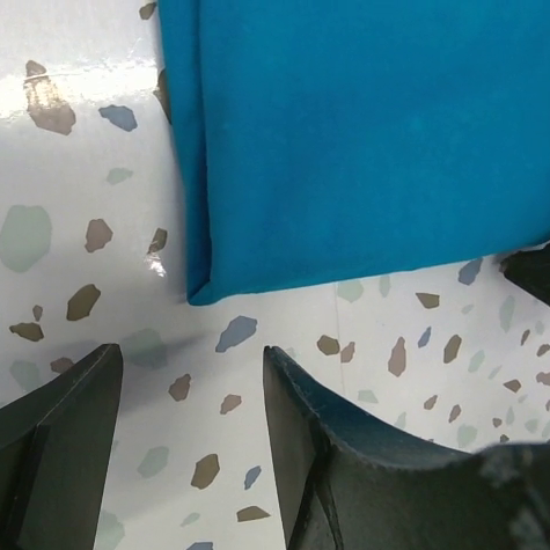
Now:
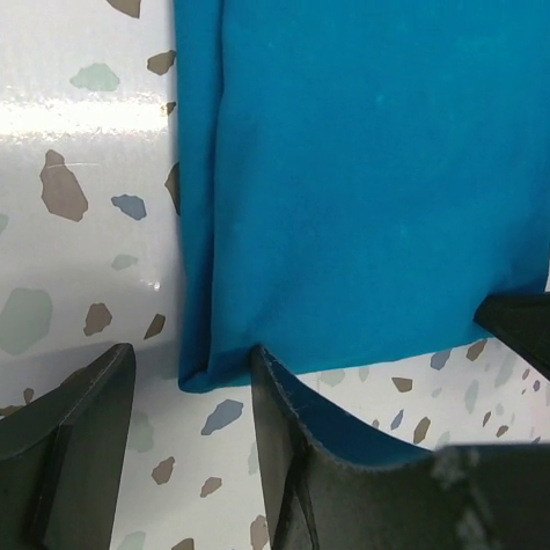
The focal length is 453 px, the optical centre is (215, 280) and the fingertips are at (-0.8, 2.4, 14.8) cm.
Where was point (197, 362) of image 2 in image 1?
[203, 274]
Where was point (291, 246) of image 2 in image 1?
[290, 148]
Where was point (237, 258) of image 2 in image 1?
[233, 163]
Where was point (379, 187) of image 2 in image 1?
[384, 81]
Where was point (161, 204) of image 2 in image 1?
[151, 113]
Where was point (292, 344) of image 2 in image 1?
[299, 251]
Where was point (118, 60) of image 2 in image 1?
out of view
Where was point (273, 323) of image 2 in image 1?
[276, 229]
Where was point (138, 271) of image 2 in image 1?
[134, 185]
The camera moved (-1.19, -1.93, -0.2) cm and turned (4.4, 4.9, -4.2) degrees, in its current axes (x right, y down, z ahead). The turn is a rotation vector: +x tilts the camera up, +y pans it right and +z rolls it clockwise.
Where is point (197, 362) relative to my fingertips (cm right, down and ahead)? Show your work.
Match in image 1: (203, 274)
Lens distortion: small
With the camera's turn undone = (203, 274) rotated by (-4.4, -4.9, 4.2) degrees = (163, 307)
Parallax in y = 307 - 362 = -55 px
Pixels from centre = 307 - 280 = 27 px
Depth = (focal length * move down - pixels from centre * move ahead) / parallax = (453 * (-1.93) - 27 * (-0.2)) / (-55) = (-874.29 - (-5.4)) / (-55) = -868.89 / (-55) = 15.8 cm
Right of the camera = (x - centre x) * depth / focal length = (197 - 215) * 15.8 / 453 = -0.6 cm
Down from the camera = (y - centre y) * depth / focal length = (362 - 280) * 15.8 / 453 = 2.9 cm
Offset = (right, down, depth) - fingertips = (-0.6, 2.9, 15.8) - (-0.8, 2.4, 14.8) = (0.2, 0.5, 1.0) cm
Is that point where the fingertips would close? maybe
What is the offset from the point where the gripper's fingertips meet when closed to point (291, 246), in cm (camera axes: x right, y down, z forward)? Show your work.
Match in image 1: (290, 148)
Lens distortion: small
With the camera's turn undone = (290, 148) rotated by (-4.4, -4.9, 4.2) degrees = (258, 190)
Parallax in y = 190 - 246 = -56 px
Pixels from centre = 190 - 280 = -90 px
Depth = (focal length * move down - pixels from centre * move ahead) / parallax = (453 * (-1.93) - (-90) * (-0.2)) / (-56) = (-874.29 - 18) / (-56) = -892.29 / (-56) = 15.9 cm
Right of the camera = (x - centre x) * depth / focal length = (291 - 215) * 15.9 / 453 = 2.7 cm
Down from the camera = (y - centre y) * depth / focal length = (246 - 280) * 15.9 / 453 = -1.2 cm
Offset = (right, down, depth) - fingertips = (2.7, -1.2, 15.9) - (-0.8, 2.4, 14.8) = (3.5, -3.6, 1.1) cm
Is that point where the fingertips would close? no
